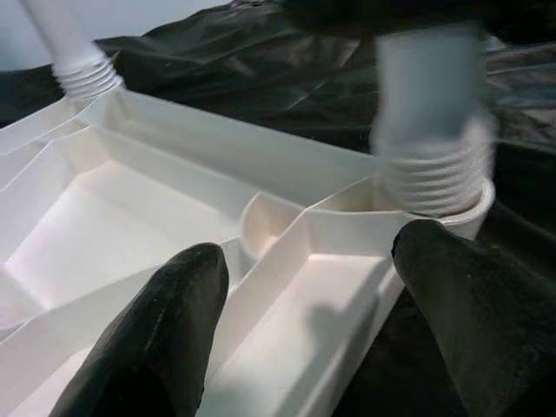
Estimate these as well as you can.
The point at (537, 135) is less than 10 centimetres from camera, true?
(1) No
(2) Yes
(1)
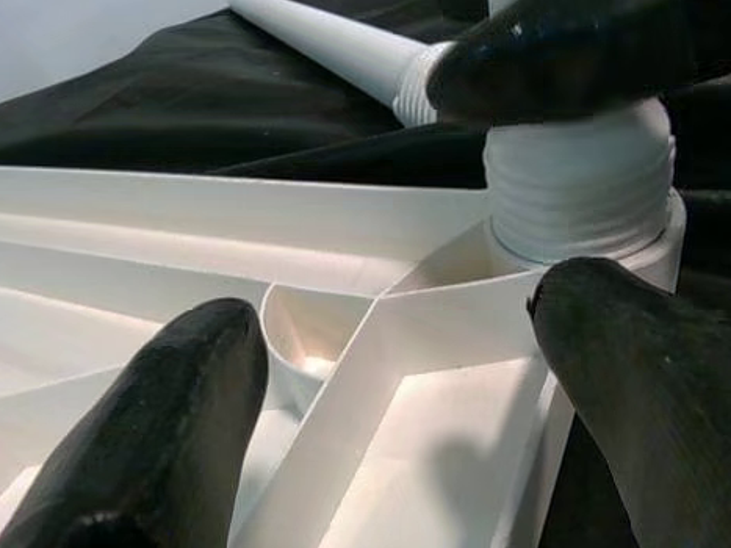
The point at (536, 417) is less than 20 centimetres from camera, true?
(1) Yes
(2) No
(1)
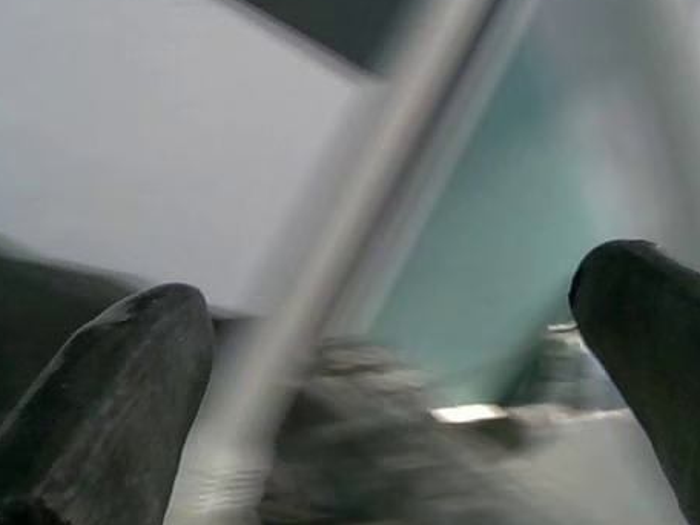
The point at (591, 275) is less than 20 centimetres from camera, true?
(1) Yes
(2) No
(1)
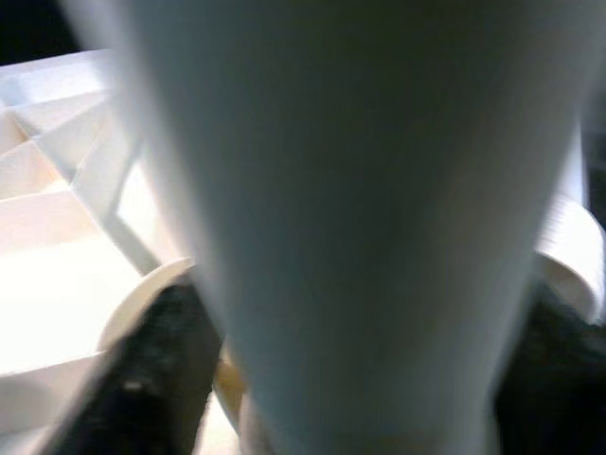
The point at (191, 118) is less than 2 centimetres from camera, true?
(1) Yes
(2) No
(2)
